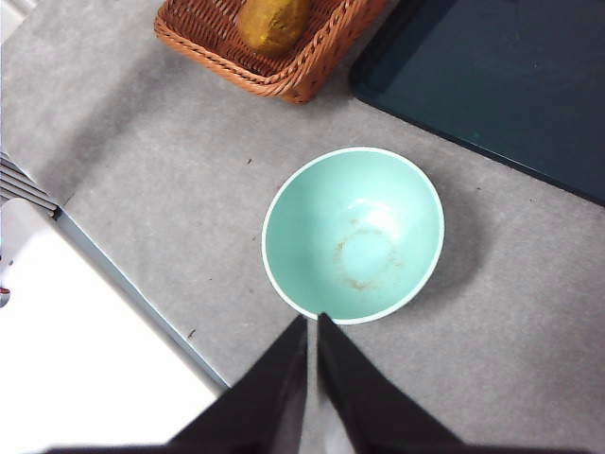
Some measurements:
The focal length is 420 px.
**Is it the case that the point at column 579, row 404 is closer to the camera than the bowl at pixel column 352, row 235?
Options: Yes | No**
Yes

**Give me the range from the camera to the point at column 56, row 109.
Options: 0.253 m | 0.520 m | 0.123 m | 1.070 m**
0.520 m

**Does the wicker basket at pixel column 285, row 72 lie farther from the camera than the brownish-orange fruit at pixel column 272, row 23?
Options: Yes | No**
No

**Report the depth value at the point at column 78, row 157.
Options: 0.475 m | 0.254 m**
0.475 m

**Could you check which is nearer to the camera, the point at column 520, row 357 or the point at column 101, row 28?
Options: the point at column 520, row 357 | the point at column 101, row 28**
the point at column 520, row 357

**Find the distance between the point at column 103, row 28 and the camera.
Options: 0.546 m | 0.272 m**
0.546 m

